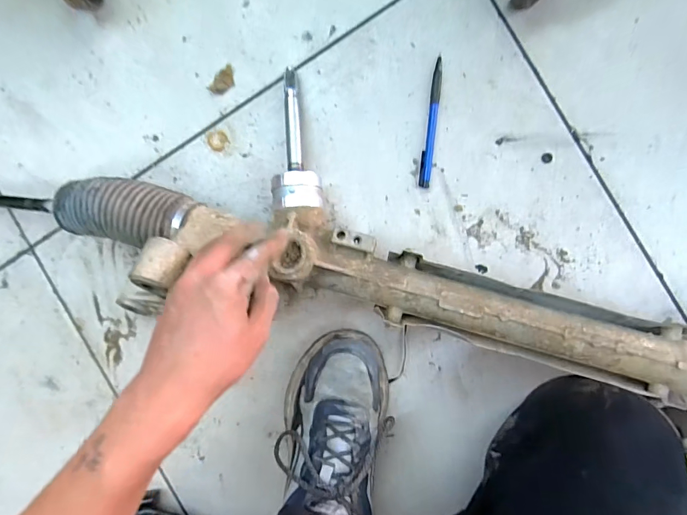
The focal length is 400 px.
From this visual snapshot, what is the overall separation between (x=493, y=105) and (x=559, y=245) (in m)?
0.164

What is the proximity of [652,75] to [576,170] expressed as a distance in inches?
4.49

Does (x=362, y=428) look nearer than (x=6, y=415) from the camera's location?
Yes

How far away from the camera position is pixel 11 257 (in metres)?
0.511

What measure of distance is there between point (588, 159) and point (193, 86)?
0.440 metres

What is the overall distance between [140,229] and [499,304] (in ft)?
1.146

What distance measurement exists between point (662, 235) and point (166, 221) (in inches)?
19.54

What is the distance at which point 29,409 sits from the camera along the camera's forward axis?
51.2 centimetres

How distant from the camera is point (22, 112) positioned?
0.492 metres

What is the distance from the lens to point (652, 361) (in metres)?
0.343

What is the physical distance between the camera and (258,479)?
0.480 meters

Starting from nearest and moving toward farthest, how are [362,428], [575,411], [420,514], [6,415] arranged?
[575,411], [362,428], [420,514], [6,415]

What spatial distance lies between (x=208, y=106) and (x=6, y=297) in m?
0.356

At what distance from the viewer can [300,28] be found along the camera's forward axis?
44.5 centimetres

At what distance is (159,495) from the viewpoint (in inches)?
19.46

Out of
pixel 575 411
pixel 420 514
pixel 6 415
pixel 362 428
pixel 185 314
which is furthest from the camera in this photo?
pixel 6 415

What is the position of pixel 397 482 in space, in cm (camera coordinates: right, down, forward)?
(6.4, 26.6, 47.3)

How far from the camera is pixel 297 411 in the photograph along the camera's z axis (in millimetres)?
433

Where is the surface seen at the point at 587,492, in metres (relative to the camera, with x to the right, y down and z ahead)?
(0.184, 0.178, 0.302)

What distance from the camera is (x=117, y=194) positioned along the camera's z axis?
1.300 ft

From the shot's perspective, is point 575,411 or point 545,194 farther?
point 545,194

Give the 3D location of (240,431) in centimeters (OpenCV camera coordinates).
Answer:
(-12.4, 21.0, 48.2)

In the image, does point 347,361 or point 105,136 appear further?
point 105,136
